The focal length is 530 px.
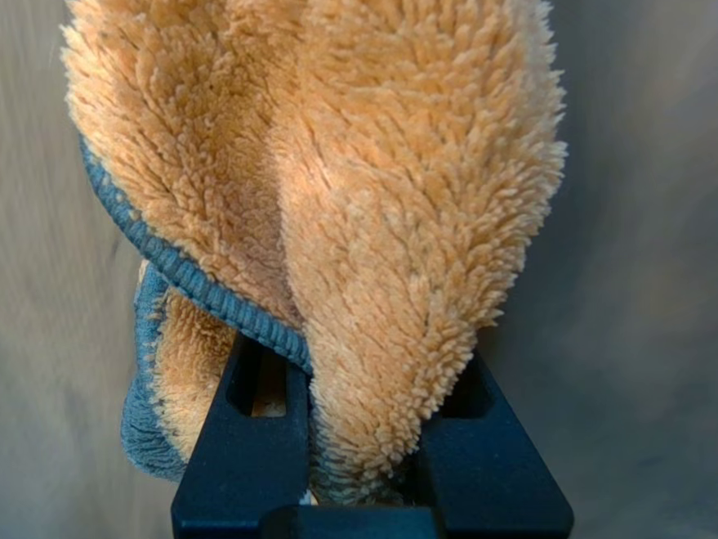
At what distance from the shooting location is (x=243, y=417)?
7.9cm

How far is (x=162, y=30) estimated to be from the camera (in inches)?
2.47

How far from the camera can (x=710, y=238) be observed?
8.7 centimetres

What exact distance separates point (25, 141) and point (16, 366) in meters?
0.130

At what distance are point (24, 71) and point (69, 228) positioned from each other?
0.049 meters

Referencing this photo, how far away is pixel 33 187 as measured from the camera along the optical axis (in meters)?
0.160

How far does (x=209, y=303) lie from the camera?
0.252 feet

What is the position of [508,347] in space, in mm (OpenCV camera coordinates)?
(31, 16, 115)

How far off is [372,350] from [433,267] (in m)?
0.014

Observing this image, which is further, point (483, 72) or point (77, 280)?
point (77, 280)

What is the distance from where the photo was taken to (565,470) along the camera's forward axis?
0.121 m

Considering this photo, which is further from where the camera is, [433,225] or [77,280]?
[77,280]

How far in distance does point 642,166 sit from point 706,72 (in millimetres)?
15

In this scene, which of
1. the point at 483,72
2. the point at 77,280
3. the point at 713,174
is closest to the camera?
the point at 483,72

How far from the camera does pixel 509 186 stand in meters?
0.068

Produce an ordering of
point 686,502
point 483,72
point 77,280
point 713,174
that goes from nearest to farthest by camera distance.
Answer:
point 483,72 < point 713,174 < point 686,502 < point 77,280

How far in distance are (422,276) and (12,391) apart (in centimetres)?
26.2

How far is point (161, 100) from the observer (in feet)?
0.215

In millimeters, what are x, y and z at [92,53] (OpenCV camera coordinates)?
(-34, -27, 63)

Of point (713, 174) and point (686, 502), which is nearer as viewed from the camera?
point (713, 174)

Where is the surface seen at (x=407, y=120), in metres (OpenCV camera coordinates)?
(0.005, -0.018, 0.064)

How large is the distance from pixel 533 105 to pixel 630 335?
54 millimetres

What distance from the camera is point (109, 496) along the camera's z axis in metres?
0.256
